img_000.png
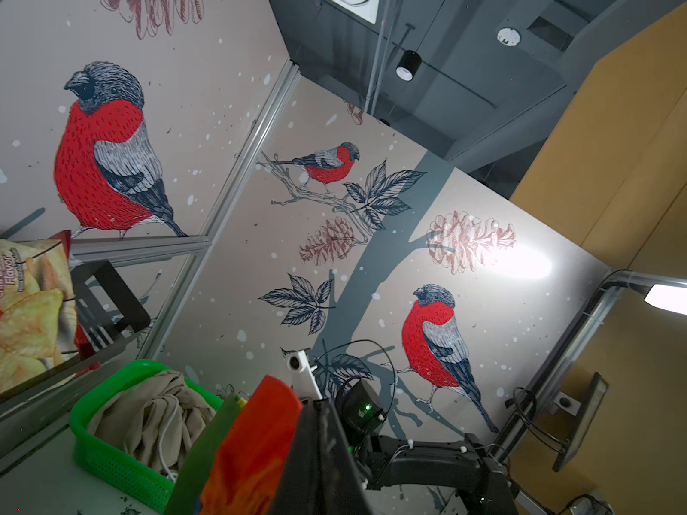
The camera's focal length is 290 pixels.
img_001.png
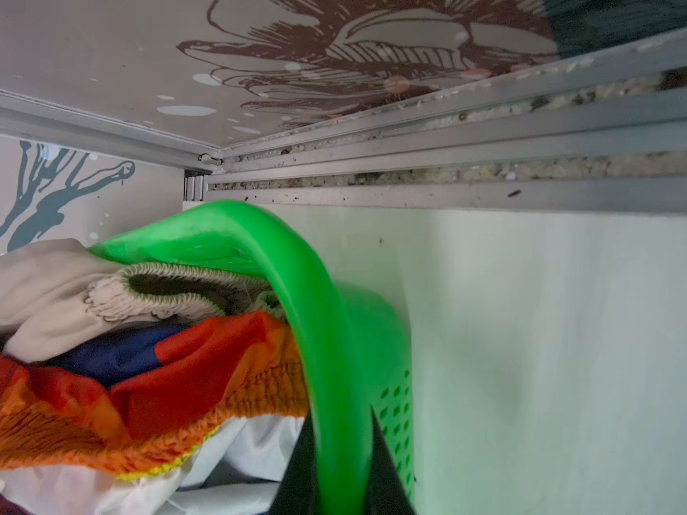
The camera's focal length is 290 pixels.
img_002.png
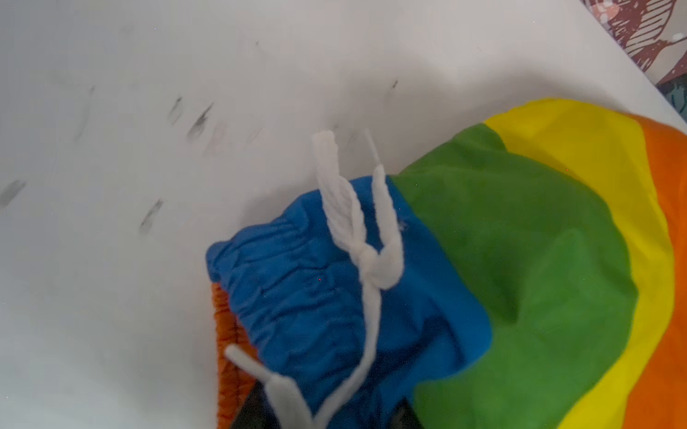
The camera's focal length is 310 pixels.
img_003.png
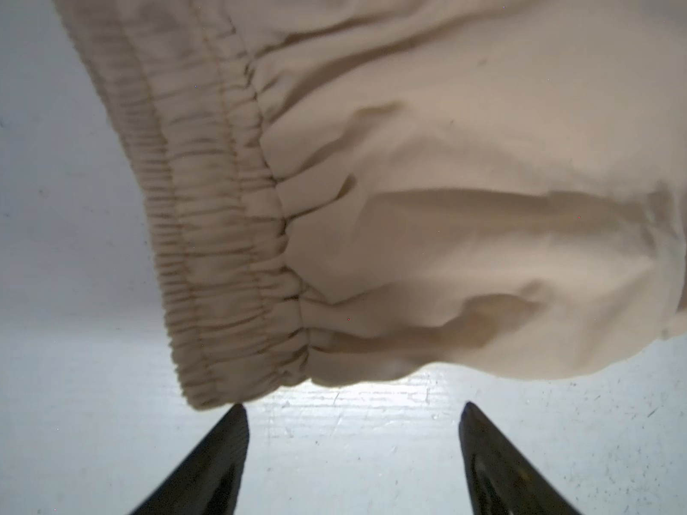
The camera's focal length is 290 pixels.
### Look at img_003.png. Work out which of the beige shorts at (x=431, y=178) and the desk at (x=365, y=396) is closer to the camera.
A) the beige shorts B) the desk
A

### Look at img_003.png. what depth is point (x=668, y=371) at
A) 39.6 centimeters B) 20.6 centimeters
B

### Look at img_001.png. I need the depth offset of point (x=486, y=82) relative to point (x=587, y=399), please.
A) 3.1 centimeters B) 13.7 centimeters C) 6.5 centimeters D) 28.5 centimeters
C

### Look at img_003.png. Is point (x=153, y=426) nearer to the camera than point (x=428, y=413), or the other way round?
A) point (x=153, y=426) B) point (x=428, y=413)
A

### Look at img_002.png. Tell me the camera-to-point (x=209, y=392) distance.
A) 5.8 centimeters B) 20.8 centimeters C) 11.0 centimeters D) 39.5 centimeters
C

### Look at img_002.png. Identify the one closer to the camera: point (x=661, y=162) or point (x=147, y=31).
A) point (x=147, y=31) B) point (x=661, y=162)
A

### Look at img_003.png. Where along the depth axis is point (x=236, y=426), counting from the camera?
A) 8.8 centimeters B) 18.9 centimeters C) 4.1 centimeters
A

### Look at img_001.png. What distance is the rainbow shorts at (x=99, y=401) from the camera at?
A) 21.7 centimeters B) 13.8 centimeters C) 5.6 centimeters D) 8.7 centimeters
B

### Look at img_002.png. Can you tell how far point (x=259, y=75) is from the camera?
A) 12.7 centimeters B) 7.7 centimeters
A

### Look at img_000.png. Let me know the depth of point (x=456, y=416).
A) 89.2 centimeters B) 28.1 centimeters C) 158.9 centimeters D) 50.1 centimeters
A

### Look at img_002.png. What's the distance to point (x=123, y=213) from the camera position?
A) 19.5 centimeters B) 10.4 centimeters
B

